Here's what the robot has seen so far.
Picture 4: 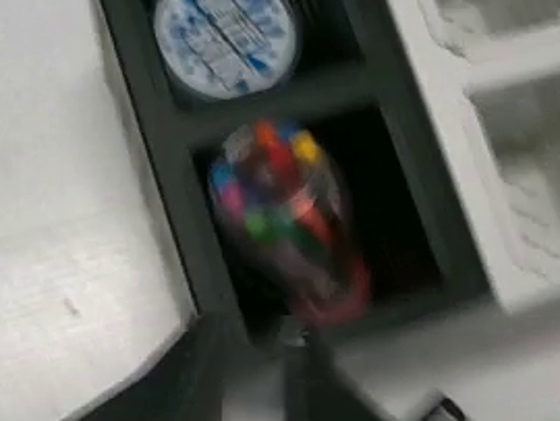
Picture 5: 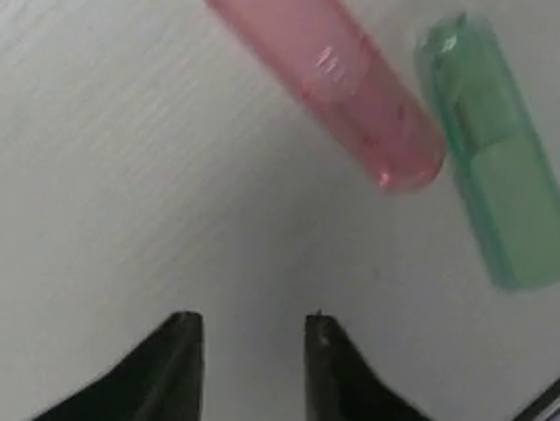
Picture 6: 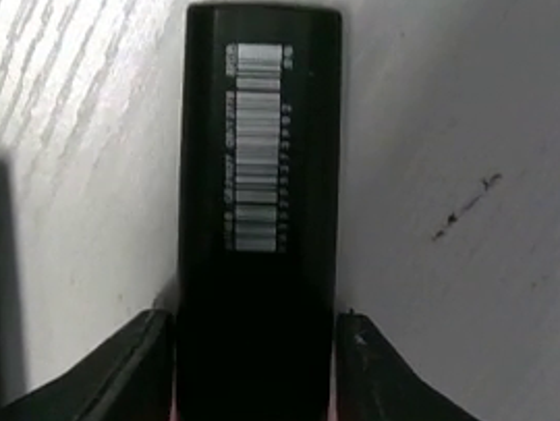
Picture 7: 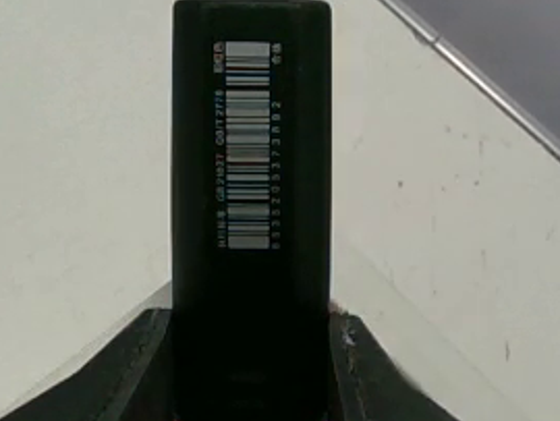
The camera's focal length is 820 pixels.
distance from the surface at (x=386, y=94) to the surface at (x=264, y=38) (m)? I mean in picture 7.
0.293 metres
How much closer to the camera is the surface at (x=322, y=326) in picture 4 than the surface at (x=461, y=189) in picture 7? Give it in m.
0.104 metres
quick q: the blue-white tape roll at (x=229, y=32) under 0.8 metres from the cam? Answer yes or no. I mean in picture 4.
yes
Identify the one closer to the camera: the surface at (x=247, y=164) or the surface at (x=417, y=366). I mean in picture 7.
the surface at (x=247, y=164)
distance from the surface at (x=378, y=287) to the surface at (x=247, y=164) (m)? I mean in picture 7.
0.226 metres
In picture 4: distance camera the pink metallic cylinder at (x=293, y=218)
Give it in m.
0.277 metres
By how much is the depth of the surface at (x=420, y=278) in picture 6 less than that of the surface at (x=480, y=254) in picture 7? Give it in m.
0.231 metres
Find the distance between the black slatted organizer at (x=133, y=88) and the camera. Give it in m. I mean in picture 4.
0.304 metres
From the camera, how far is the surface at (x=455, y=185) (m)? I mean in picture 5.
0.246 metres
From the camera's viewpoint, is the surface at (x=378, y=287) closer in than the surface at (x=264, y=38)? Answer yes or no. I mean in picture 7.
no
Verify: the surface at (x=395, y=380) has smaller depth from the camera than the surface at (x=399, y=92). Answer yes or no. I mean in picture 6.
yes
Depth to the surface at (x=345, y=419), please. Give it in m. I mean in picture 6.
0.126 metres
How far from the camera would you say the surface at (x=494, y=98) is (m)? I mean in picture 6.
0.136 metres
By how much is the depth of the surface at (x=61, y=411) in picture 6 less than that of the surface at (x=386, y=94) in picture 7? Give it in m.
0.318 metres
